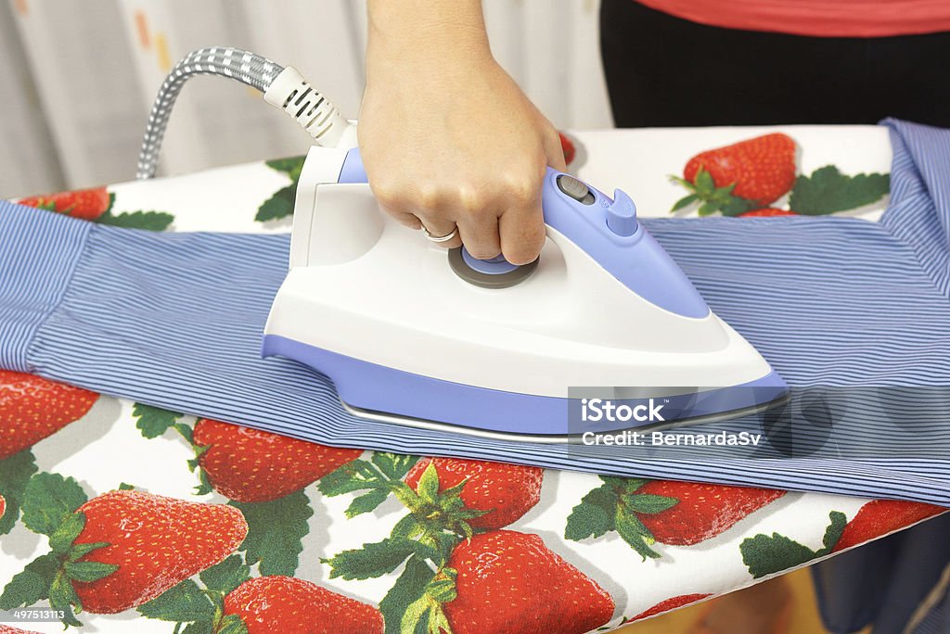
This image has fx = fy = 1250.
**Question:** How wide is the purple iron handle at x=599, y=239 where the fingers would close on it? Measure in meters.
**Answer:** 0.037

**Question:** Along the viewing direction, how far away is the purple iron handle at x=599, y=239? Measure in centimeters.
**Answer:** 62.6

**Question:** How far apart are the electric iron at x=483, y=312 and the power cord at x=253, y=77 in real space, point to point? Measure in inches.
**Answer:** 6.9

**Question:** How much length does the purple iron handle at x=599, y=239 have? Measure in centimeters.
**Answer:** 19.6

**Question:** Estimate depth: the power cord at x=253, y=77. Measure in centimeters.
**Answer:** 66.4

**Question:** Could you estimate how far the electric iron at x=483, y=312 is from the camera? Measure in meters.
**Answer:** 0.662

